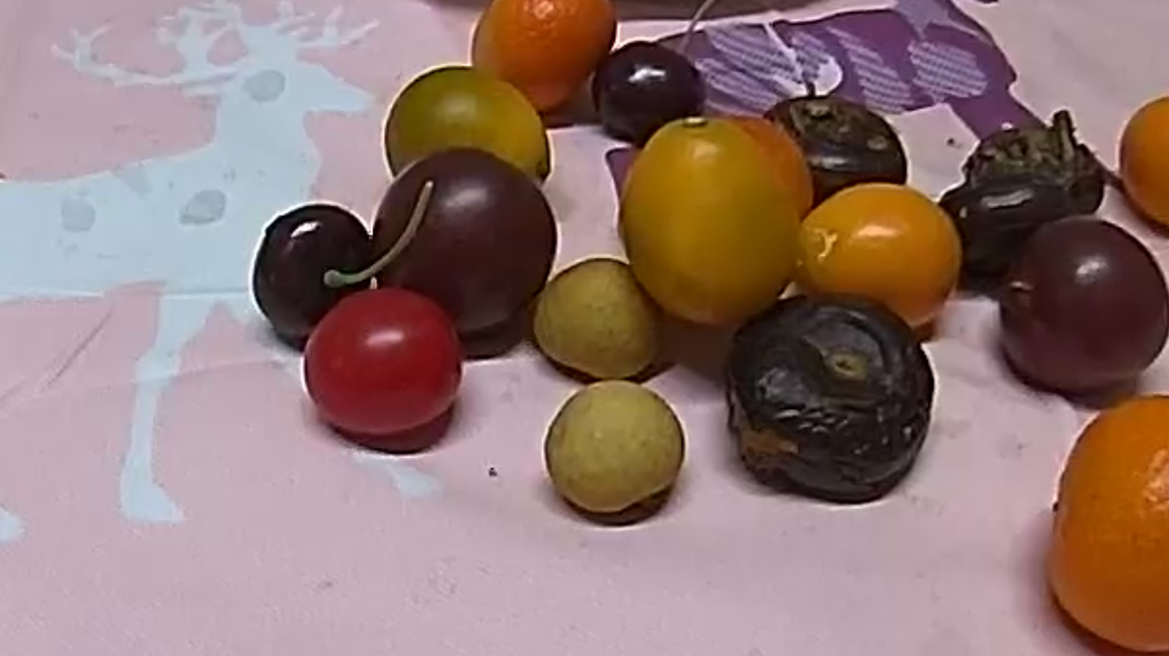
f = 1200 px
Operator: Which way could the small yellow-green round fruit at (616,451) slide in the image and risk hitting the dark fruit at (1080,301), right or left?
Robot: right
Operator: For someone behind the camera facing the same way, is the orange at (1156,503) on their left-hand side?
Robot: no
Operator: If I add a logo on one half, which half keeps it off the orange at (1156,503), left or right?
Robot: left
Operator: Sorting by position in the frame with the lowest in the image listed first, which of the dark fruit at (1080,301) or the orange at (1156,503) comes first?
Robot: the orange
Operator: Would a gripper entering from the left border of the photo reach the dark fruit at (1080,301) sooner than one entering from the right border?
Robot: no
